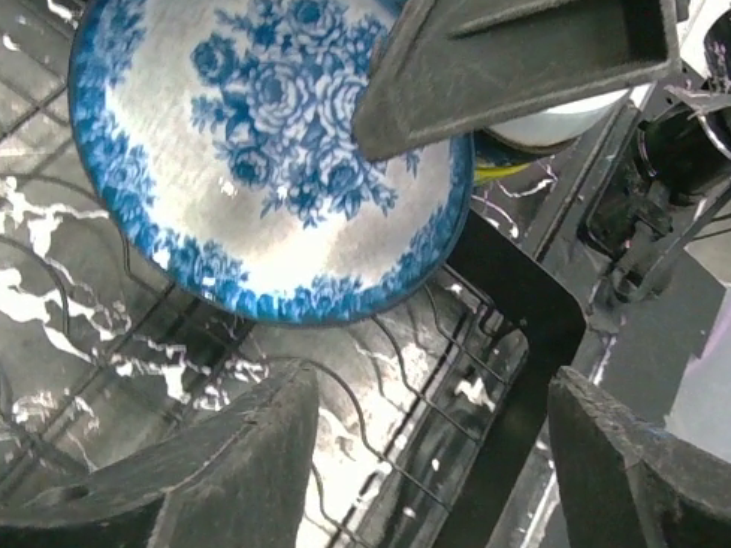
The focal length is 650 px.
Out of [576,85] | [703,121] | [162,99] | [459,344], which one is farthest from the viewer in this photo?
[703,121]

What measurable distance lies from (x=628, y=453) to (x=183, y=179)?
172 mm

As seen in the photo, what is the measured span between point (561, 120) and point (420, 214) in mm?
111

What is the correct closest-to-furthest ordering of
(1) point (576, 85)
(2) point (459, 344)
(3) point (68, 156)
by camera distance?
1. (1) point (576, 85)
2. (3) point (68, 156)
3. (2) point (459, 344)

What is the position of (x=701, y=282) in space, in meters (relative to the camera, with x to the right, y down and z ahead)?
(0.229, 0.006, 0.415)

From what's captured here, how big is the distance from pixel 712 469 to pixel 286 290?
0.517 ft

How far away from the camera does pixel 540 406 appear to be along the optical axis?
0.306 m

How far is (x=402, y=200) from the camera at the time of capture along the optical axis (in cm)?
20.2

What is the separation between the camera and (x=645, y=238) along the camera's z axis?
0.395m

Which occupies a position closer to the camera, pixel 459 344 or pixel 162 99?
pixel 162 99

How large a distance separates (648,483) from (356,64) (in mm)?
155

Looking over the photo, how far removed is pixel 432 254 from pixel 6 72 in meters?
0.234

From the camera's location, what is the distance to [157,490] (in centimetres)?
7.7

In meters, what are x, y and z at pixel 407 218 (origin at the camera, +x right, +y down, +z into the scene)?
(0.014, -0.017, 0.201)

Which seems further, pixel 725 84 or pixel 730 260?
pixel 730 260

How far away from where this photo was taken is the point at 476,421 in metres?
0.330

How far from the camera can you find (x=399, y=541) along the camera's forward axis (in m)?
0.296

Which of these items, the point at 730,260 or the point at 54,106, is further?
the point at 730,260

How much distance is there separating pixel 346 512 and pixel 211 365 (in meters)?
0.091

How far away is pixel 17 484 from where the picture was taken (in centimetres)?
26.0

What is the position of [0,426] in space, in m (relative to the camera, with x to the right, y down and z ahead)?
(-0.141, 0.060, 0.266)

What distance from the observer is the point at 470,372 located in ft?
1.110

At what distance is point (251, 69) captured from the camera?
20.5 centimetres
